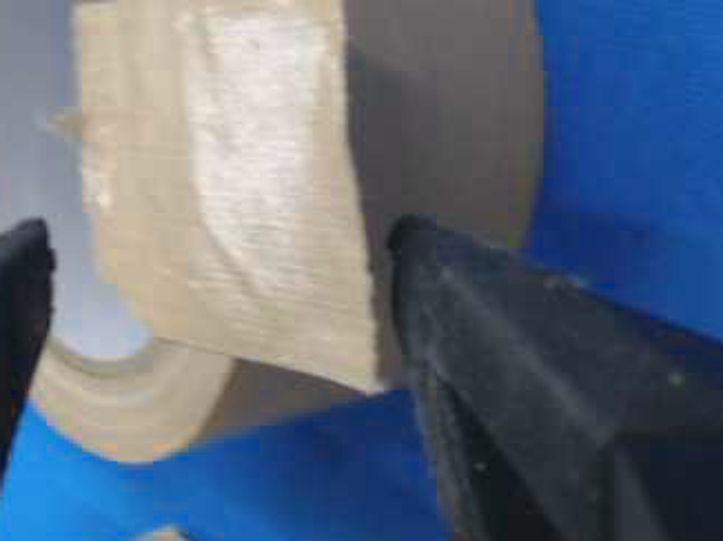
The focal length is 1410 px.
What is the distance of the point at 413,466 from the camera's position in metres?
0.224

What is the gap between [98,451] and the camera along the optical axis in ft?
0.706

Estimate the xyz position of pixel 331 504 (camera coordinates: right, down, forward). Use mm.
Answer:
(-5, 40, 243)

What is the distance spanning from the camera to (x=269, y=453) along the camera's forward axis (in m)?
0.256

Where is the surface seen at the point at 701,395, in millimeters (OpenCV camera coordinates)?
(21, 8, 93)

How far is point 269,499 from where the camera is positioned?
25.9 cm

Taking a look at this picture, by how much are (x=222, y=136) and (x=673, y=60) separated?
0.182 feet

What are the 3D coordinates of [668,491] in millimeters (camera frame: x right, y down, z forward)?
(17, 12, 80)

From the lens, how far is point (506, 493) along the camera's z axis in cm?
12.9

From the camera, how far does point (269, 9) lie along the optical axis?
0.152 m

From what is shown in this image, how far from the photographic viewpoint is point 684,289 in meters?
0.179

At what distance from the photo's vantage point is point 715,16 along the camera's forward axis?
0.553ft

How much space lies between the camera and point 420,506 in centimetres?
22.5
